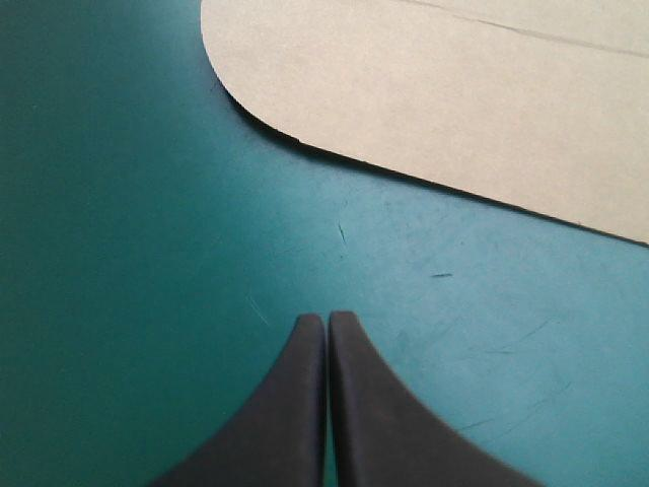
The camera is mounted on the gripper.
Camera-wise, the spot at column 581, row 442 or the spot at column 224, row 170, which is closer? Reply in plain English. The spot at column 581, row 442 is nearer the lens.
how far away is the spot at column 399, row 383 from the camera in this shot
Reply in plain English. Somewhere near 8.6 cm.
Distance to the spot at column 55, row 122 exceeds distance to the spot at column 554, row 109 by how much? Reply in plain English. Roughly 5.4 cm farther from the camera.
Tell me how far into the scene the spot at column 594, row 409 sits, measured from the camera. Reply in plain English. It's roughly 19.4 cm from the lens.
